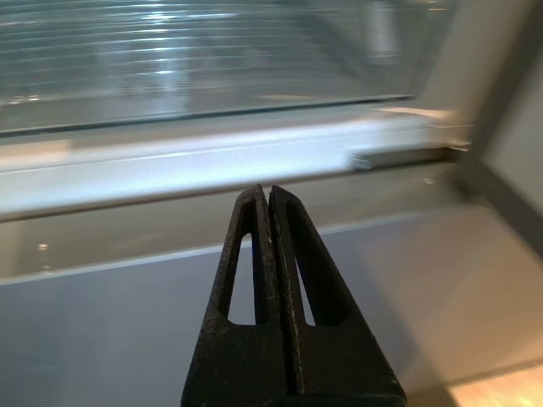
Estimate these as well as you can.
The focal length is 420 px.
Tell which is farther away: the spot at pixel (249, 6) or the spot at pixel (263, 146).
the spot at pixel (263, 146)
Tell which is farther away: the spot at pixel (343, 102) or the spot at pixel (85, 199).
the spot at pixel (343, 102)
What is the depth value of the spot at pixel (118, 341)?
roughly 347 millimeters
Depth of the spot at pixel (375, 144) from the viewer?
roughly 389 millimeters
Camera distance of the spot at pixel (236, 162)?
roughly 351 millimeters
